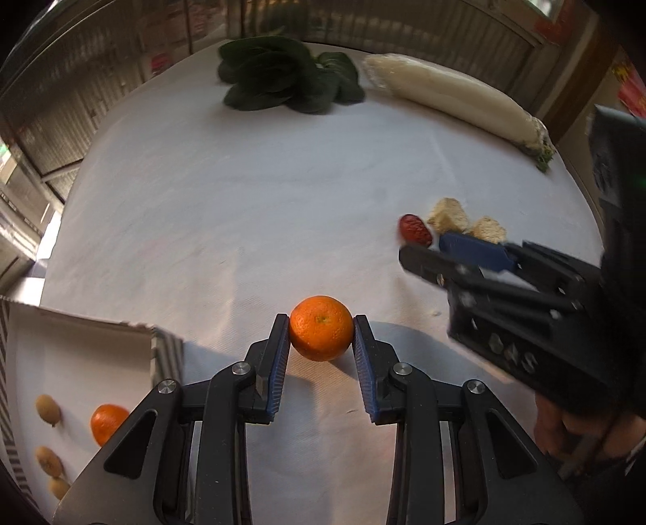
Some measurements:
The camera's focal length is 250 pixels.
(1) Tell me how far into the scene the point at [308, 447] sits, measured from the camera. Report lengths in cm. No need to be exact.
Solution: It's 11 centimetres away.
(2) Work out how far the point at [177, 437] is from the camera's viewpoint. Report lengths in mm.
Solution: Around 51 millimetres.
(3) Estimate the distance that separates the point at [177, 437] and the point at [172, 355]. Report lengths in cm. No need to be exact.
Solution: That's roughly 7 centimetres.
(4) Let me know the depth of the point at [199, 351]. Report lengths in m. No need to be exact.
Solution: It's about 0.13 metres away.
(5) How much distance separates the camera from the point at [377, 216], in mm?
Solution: Looks like 178 millimetres.
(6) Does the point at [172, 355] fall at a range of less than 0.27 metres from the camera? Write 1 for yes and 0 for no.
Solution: 1
